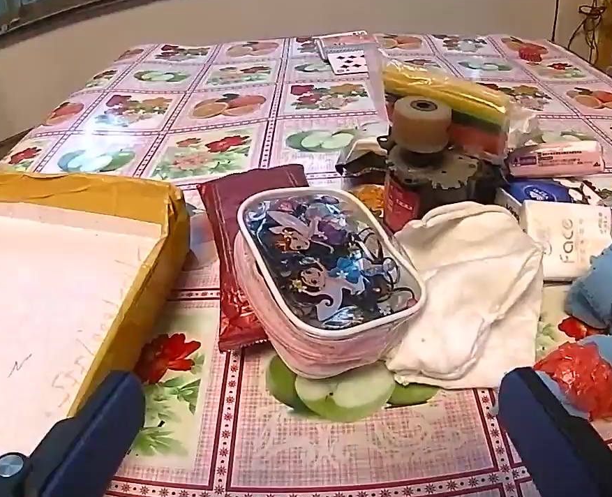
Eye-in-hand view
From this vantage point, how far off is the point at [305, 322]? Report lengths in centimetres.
roughly 17.5 cm
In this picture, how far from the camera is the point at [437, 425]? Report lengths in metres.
roughly 0.178 m
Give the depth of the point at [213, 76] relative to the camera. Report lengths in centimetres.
roughly 58.8 cm
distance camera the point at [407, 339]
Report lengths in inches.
roughly 7.4 in
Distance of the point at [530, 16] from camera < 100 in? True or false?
true
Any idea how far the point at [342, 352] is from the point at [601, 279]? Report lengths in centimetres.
roughly 14.2 cm
